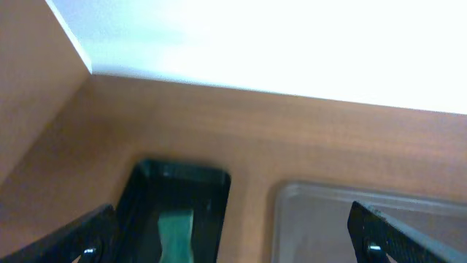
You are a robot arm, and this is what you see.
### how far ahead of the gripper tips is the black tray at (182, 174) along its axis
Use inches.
12.3 in or so.

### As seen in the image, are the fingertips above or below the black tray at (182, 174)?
In the image, the fingertips are below the black tray at (182, 174).

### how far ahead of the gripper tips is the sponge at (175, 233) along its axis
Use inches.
7.8 in or so.

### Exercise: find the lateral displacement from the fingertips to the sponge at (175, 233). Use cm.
Looks like 9.4 cm left.

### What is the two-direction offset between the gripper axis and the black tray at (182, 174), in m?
Go 0.102 m left and 0.208 m down.

